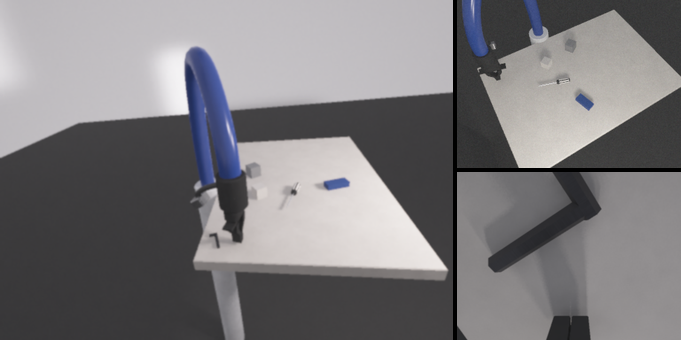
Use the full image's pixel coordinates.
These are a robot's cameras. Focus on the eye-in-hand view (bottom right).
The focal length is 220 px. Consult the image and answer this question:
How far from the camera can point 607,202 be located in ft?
0.285

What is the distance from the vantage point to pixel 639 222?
0.089 metres

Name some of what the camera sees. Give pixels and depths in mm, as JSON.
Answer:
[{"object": "hex key", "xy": [555, 223], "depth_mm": 85}]

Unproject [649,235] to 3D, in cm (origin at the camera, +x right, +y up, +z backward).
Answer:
(3.4, 0.9, -9.1)

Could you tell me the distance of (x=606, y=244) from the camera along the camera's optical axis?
0.310 feet

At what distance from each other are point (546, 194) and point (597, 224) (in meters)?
0.023

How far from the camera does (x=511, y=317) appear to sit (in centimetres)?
11.7

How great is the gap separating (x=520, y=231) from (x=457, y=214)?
0.025 meters

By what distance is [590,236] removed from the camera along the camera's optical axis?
94 millimetres

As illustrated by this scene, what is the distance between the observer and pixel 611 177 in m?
0.083

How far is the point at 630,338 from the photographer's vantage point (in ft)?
0.383

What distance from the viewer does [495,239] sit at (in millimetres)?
99

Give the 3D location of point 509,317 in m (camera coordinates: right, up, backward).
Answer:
(-0.031, -0.032, -0.118)
